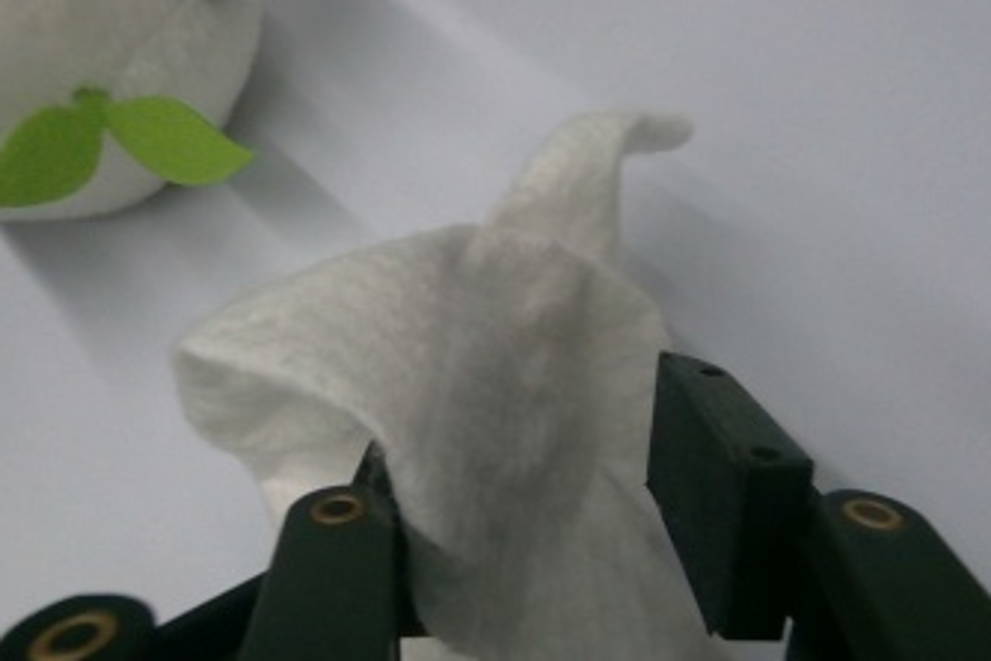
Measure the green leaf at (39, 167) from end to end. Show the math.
Physical size ≈ 3.4 cm
Opposite edges: (1, 206), (106, 101)
Size in the image = √((106 − 1)² + (206 − 101)²) = 148 px
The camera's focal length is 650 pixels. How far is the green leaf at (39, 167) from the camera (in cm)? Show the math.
Depth = focal length × physical size / size in the image = 650 × 3.4 / 148 = 14.9 cm
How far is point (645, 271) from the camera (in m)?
0.154
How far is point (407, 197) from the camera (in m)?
0.177
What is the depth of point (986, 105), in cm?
14.9
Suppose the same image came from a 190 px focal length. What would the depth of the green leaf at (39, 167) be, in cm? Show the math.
Depth = focal length × physical size / size in the image = 190 × 3.4 / 148 = 4.4 cm
